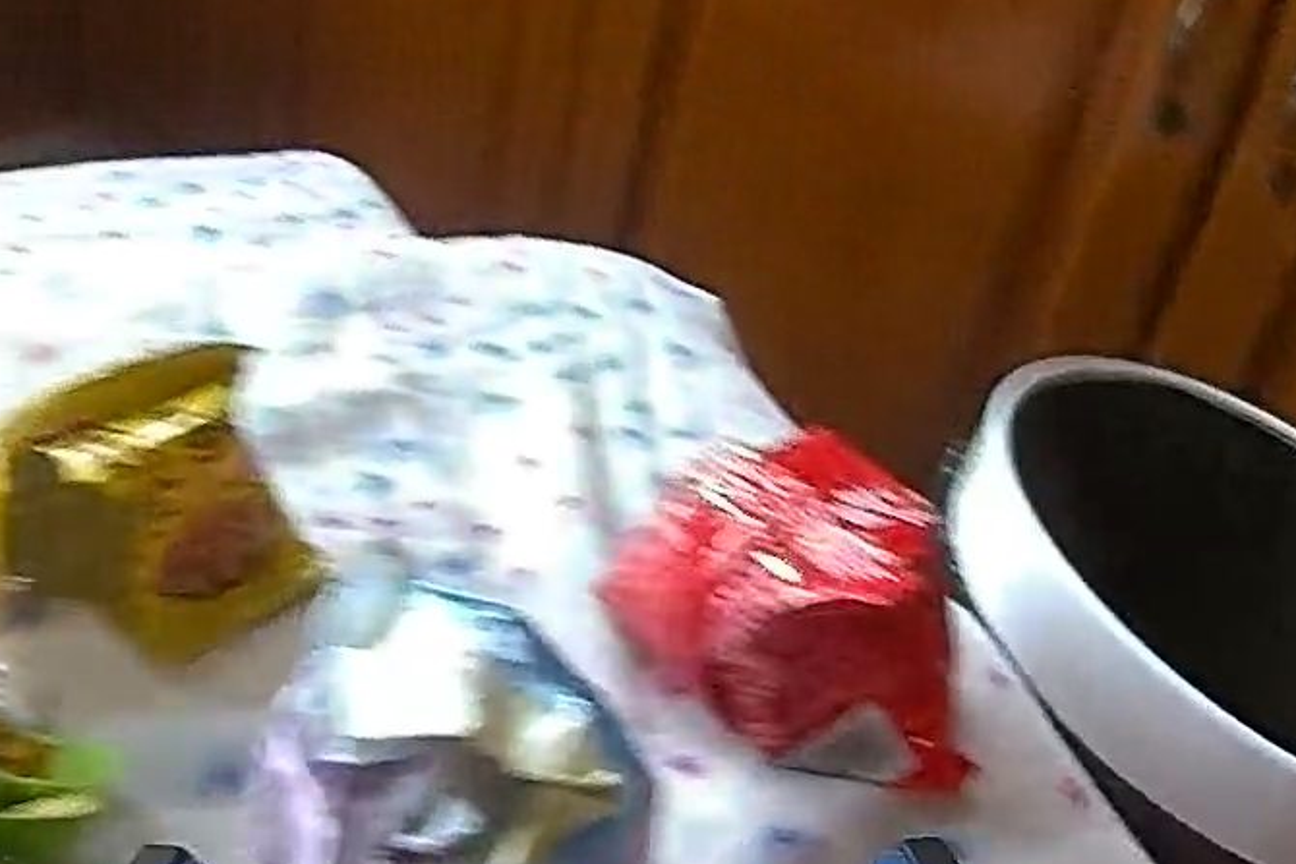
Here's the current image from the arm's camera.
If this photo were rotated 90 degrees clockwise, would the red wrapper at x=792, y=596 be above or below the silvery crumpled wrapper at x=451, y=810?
Below.
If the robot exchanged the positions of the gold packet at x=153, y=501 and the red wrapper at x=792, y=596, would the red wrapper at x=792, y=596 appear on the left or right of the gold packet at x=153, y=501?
Left.
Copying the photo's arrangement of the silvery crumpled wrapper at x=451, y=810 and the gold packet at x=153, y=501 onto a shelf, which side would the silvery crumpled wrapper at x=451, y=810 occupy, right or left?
Right.
